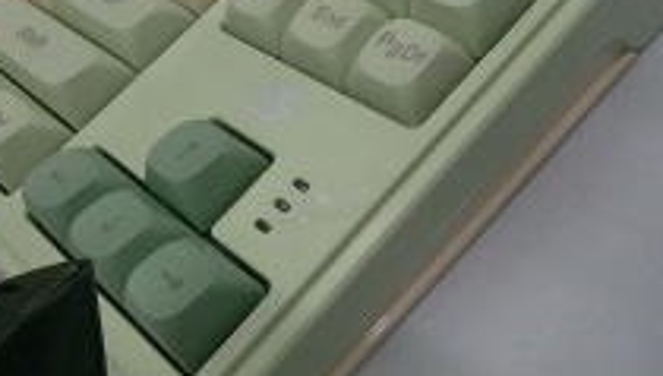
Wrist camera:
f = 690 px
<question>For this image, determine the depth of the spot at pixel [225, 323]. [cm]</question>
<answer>11.1 centimeters from the camera.</answer>
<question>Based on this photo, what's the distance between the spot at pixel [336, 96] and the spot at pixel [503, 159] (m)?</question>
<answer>The distance is about 0.034 meters.</answer>
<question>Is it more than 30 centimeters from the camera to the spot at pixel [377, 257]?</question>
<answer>No.</answer>
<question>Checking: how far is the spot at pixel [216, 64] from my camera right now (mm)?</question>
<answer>148 millimeters, roughly.</answer>
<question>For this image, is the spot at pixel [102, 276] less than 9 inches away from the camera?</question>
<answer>Yes.</answer>
